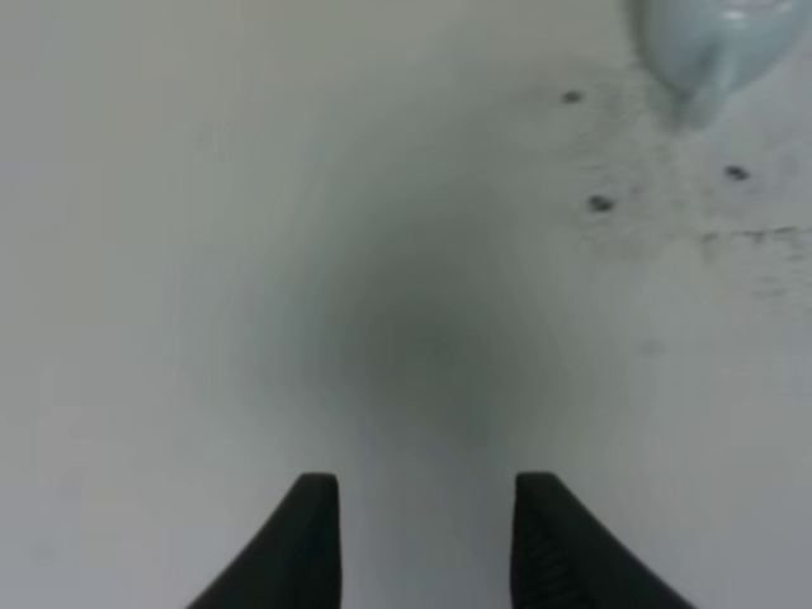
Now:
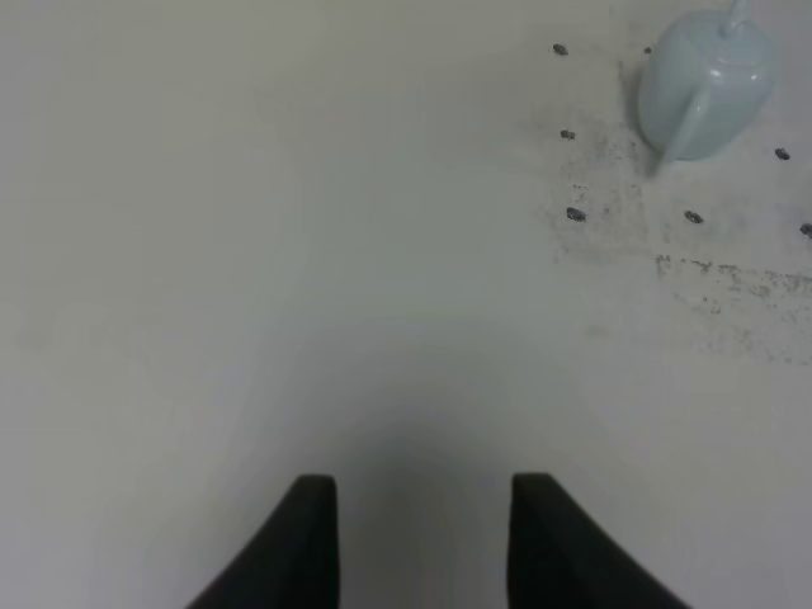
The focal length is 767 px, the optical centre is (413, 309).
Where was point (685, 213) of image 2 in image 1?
[726, 170]
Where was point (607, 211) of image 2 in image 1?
[635, 189]
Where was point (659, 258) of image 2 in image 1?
[705, 237]
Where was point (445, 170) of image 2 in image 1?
[443, 187]
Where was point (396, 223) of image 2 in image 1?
[403, 272]
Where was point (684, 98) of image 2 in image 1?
[707, 49]
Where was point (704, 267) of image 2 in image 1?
[758, 236]
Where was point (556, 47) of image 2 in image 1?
out of view
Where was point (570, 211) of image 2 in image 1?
[594, 200]
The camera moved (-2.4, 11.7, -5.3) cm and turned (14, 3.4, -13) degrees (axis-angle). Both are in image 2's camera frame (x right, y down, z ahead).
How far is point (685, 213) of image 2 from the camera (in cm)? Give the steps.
In image 1: (726, 170)
Lens distortion: small
Without the rotation = (726, 170) rotated by (-14, -3.4, 13) degrees = (675, 425)
Disparity in y = 425 - 213 = 212 px
Pixels from centre = 425 - 309 = 116 px
Depth = (focal length × move down - pixels from centre × move ahead) / disparity = (767 × 11.7 - 116 × (-5.3)) / 212 = (8973.9 - (-614.8)) / 212 = 9588.7 / 212 = 45.2 cm
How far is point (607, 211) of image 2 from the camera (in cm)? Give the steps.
In image 1: (635, 189)
Lens distortion: small
Without the rotation = (635, 189) rotated by (-14, -3.4, 13) degrees = (586, 424)
Disparity in y = 424 - 211 = 213 px
Pixels from centre = 424 - 309 = 115 px
Depth = (focal length × move down - pixels from centre × move ahead) / disparity = (767 × 11.7 - 115 × (-5.3)) / 213 = (8973.9 - (-609.5)) / 213 = 9583.4 / 213 = 45.0 cm
